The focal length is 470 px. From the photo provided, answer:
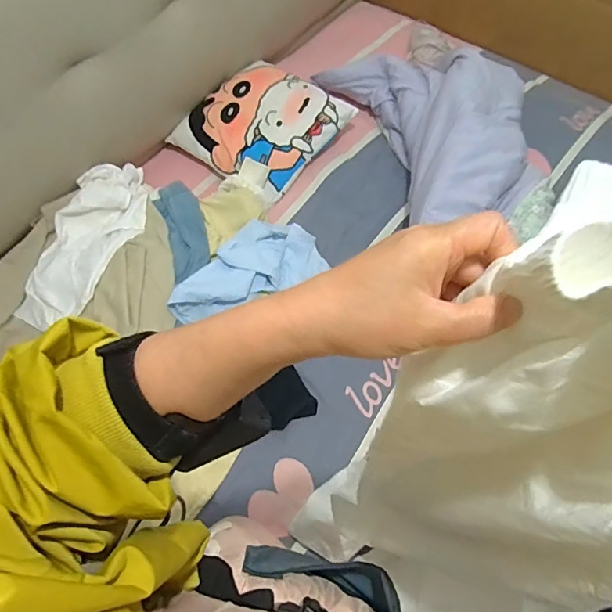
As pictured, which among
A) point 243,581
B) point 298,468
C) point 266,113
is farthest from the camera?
point 266,113

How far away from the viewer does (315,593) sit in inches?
17.22

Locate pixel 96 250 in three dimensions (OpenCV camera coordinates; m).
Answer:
(-0.464, -0.124, 1.048)

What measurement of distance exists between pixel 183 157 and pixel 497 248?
1.27 metres

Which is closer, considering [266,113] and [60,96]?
[60,96]

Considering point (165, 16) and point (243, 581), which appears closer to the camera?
point (243, 581)

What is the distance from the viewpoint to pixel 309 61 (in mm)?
1606

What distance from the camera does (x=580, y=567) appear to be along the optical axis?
318 mm

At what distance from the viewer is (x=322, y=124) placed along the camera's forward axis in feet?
4.21

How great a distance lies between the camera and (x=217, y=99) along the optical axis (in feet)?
4.20

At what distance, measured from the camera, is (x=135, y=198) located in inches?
44.38

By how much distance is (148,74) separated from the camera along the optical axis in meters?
1.18

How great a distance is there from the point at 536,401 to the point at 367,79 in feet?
4.23

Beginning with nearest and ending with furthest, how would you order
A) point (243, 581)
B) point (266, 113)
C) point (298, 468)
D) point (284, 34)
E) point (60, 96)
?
point (243, 581)
point (298, 468)
point (60, 96)
point (266, 113)
point (284, 34)

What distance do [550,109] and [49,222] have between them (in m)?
1.44

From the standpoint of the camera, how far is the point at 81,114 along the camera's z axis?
3.581 feet

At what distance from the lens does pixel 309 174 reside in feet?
4.27

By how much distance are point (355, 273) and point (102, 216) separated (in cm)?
101.5

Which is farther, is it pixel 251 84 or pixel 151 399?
pixel 251 84

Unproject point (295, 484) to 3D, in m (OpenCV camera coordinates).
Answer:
(-0.020, 0.345, 0.913)

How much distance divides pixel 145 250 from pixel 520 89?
103.0 cm

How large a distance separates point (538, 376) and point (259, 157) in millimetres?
1116

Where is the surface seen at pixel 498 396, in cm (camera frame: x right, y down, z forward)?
(10.1, 4.7, 24.9)
